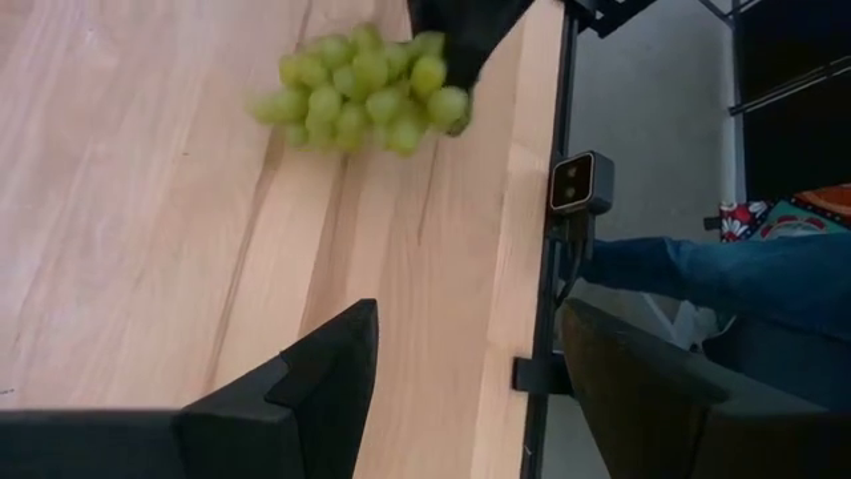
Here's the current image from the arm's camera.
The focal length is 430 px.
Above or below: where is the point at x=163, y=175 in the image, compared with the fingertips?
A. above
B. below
A
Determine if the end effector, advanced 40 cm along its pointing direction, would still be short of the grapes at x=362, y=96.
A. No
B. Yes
A
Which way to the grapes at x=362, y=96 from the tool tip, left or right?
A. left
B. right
A
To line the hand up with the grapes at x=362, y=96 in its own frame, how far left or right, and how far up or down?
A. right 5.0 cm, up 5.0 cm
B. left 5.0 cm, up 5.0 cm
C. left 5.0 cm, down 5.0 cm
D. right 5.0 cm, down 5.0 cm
B
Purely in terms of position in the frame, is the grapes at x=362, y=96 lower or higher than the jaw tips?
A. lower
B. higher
B
